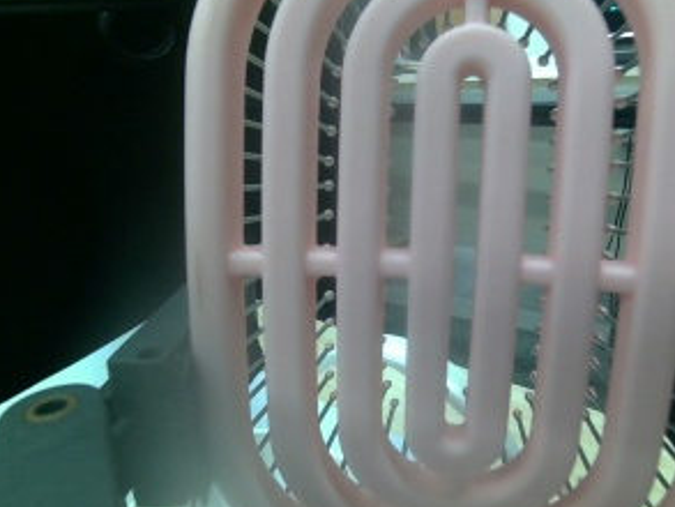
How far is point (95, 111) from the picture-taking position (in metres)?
1.270

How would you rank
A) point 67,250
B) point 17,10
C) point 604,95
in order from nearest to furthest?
point 604,95 → point 17,10 → point 67,250

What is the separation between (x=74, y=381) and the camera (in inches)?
17.08

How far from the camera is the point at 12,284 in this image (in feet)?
3.895

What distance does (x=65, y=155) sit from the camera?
1.234m

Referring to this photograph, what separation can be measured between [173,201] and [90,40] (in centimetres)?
43.5

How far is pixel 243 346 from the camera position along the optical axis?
0.242 feet

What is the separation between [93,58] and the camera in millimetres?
1247

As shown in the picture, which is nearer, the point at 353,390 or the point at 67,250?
the point at 353,390

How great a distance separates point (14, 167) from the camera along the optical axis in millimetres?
1156

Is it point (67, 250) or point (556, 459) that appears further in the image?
point (67, 250)

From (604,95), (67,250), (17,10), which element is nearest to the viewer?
(604,95)

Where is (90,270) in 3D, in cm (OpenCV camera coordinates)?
(-61.4, 4.4, 132.3)

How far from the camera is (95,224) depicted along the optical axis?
131.4 centimetres

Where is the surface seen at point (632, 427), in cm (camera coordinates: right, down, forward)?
(3.8, 2.3, 6.1)

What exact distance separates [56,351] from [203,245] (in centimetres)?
141.2

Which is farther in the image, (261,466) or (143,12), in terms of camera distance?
(143,12)

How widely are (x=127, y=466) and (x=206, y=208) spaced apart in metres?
0.037

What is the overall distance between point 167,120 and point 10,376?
0.727 metres

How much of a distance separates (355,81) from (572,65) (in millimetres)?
26

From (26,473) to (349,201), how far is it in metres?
0.046

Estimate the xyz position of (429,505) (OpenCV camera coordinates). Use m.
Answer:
(0.013, 0.035, 0.068)

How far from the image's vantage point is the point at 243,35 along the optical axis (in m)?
0.069
